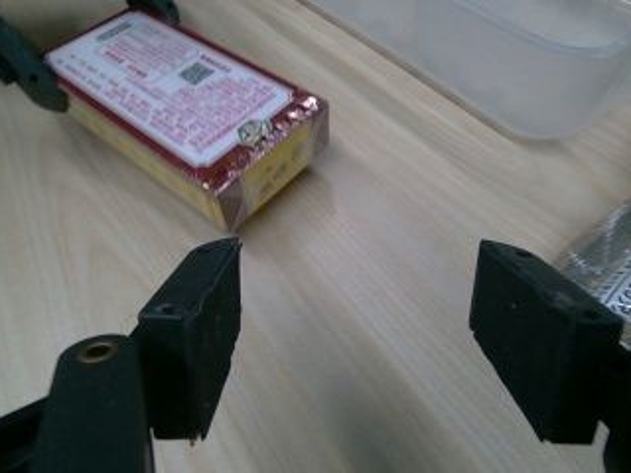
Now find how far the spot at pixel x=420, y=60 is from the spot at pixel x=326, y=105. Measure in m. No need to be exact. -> around 0.07 meters
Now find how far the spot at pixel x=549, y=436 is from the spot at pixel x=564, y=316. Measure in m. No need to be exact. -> around 0.02 meters
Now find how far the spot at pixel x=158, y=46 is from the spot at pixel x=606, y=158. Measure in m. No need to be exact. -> around 0.20 meters
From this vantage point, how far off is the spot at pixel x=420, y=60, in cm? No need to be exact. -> around 21 centimeters
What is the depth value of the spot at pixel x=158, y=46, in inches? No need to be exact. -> around 7 inches
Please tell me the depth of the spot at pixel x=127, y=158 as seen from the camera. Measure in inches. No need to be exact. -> around 8 inches
